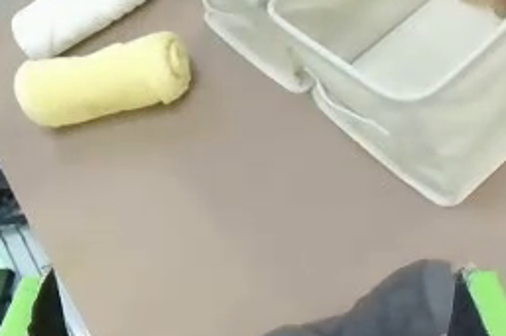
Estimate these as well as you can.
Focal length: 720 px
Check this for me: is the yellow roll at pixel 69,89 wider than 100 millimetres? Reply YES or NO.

NO

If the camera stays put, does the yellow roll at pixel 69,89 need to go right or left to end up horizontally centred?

right

